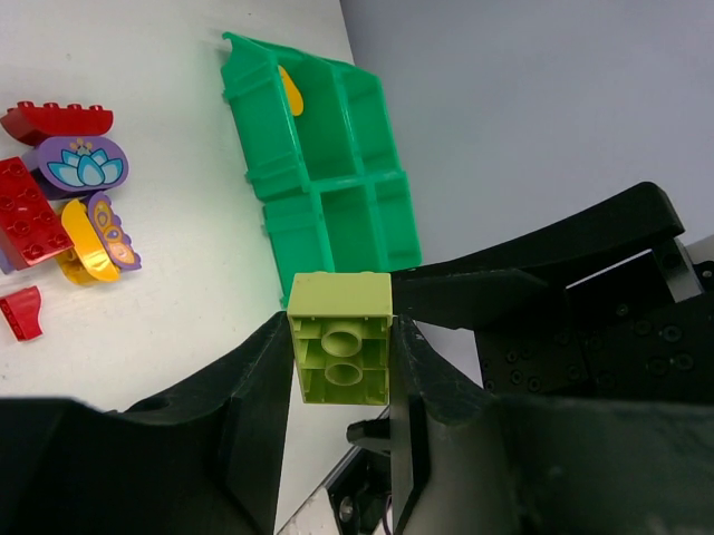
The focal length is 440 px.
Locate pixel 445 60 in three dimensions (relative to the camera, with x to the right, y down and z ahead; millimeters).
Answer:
(151, -347, 704)

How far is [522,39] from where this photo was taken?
2.110ft

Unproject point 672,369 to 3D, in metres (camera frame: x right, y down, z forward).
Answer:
(0.107, 0.032, 0.145)

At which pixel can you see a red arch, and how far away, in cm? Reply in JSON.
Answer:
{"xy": [56, 117], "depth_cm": 29.1}

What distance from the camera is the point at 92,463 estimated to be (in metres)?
0.04

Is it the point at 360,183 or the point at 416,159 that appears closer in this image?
the point at 360,183

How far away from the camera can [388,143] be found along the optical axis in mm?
625

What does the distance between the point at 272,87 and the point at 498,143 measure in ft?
1.36

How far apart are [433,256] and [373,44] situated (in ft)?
1.28

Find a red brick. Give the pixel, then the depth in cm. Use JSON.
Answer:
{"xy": [28, 212], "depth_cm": 26.6}

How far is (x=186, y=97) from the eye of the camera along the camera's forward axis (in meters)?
0.42

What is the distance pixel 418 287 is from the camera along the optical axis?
165mm

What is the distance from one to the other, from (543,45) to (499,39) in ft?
0.22

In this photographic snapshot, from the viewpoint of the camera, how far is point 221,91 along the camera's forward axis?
0.46m

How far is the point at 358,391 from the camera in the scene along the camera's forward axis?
150 millimetres

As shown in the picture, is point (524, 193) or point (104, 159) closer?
point (104, 159)

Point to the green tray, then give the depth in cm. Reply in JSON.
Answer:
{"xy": [335, 167], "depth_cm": 54.0}

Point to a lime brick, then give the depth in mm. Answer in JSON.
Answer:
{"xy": [340, 323], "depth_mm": 132}

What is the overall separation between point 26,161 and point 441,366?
321mm

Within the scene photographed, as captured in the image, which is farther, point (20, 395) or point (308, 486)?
point (308, 486)

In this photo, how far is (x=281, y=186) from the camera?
461mm
